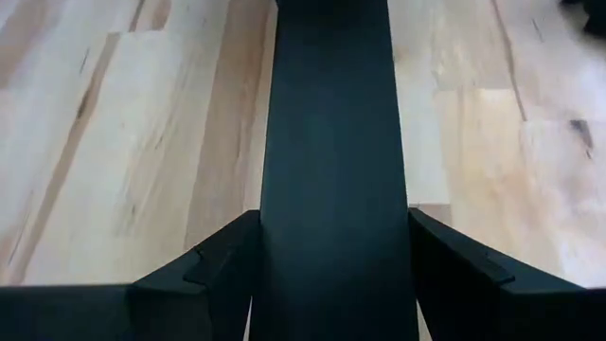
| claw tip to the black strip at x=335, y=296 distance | 3 centimetres. |
